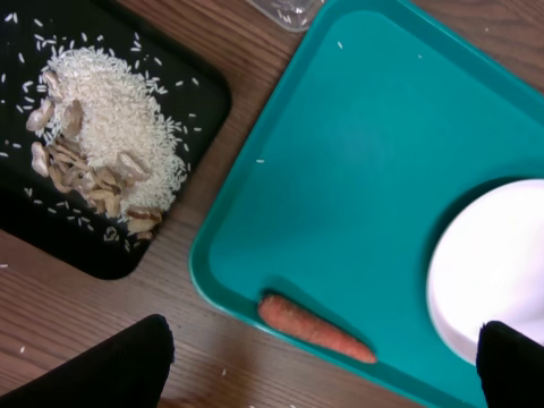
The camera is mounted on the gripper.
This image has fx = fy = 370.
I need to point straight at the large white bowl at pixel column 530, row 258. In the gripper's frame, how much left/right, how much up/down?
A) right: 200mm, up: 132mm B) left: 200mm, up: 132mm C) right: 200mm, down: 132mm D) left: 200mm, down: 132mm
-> C
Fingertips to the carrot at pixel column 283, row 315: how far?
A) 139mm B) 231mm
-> B
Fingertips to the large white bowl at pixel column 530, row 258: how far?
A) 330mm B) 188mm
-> A
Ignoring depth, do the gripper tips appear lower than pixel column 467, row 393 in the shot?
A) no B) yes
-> A
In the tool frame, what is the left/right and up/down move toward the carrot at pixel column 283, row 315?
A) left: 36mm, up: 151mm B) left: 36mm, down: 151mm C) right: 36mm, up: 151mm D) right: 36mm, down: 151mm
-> B
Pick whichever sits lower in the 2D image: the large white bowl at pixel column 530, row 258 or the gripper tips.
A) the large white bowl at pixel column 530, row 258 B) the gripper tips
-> B
